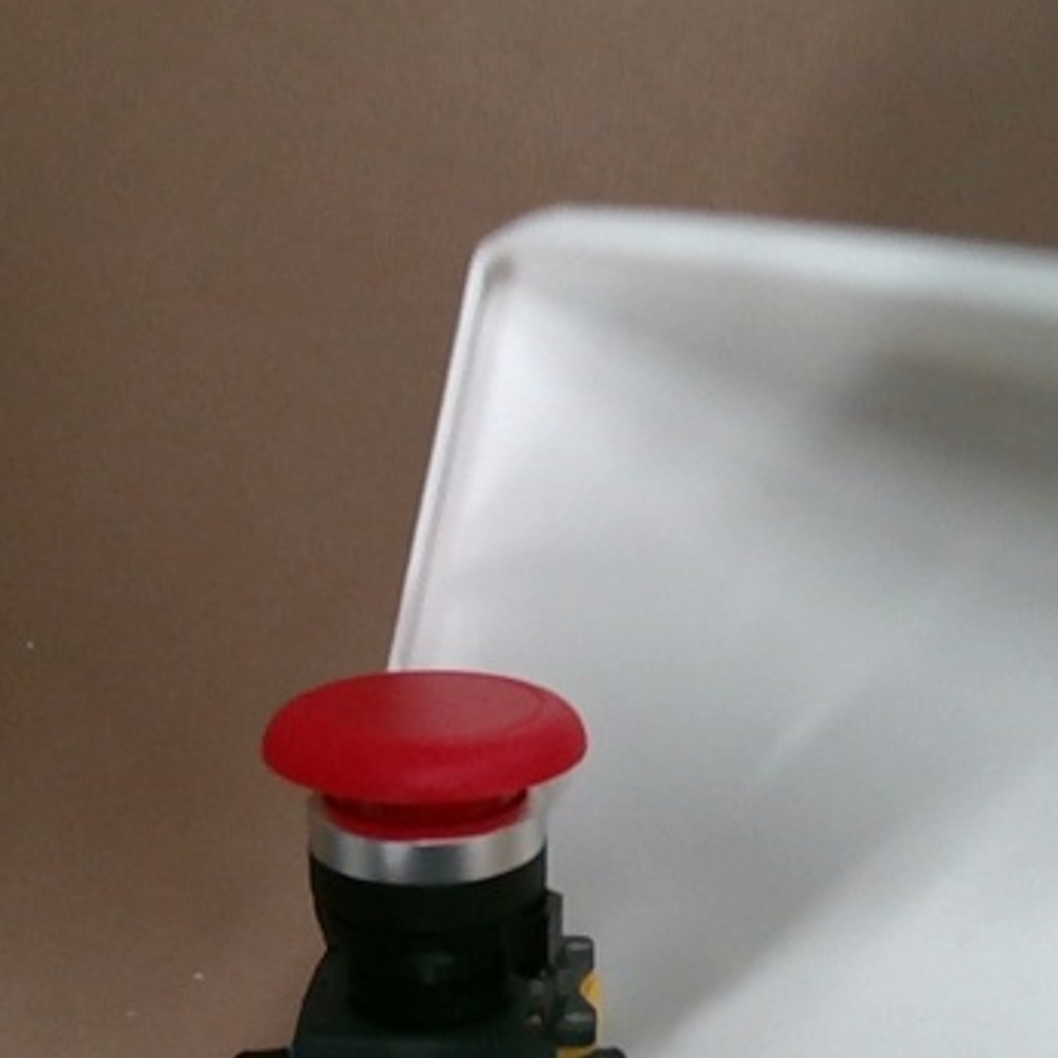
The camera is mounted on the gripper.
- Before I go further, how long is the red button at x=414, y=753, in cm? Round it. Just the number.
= 4
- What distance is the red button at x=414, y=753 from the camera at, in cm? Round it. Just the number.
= 13
